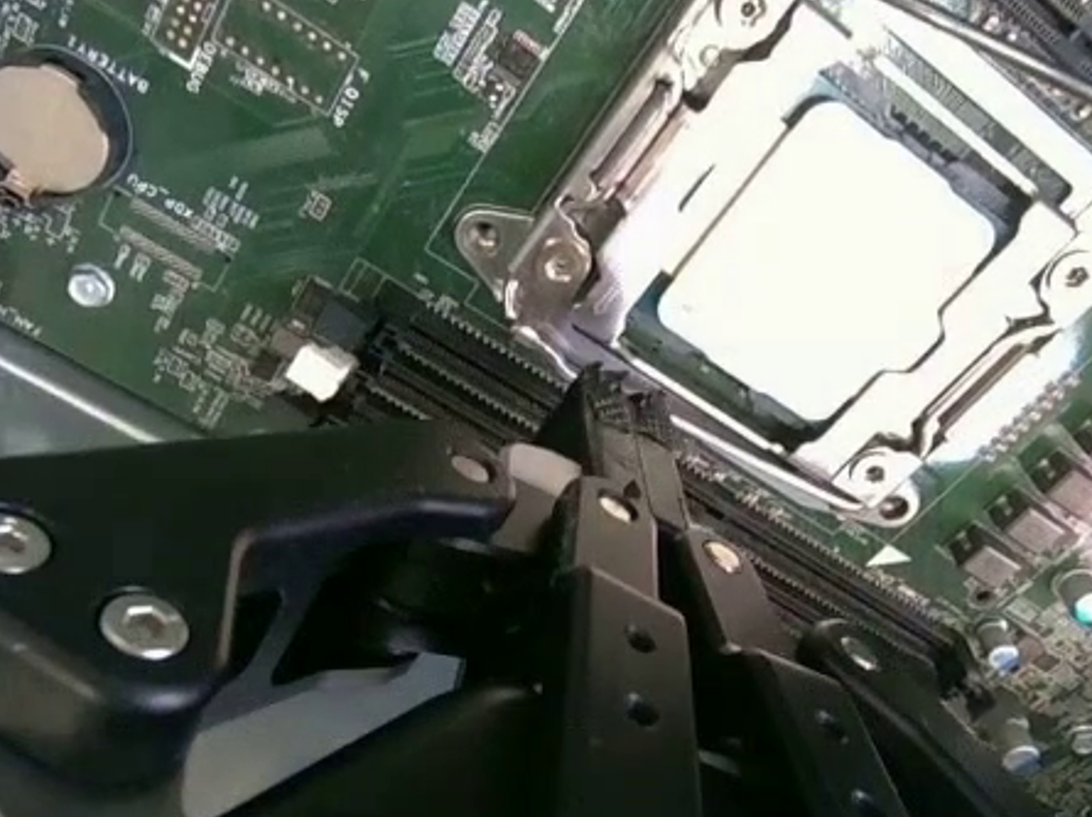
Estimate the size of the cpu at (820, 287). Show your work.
Physical span ≈ 4.3 cm
Edges: (747, 385), (915, 161)
Apparent span = sqrt((915 - 747)^2 + (385 - 161)^2) = 280 px
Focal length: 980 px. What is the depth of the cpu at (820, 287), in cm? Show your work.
Distance from the camera = focal length * physical span / apparent span = 980 * 4.3 / 280 = 15.1 cm
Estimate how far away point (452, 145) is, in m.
0.154
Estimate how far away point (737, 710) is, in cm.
9.8
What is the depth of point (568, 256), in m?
0.157
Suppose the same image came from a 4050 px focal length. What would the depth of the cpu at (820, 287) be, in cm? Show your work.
Distance from the camera = focal length * physical span / apparent span = 4050 * 4.3 / 280 = 62.2 cm
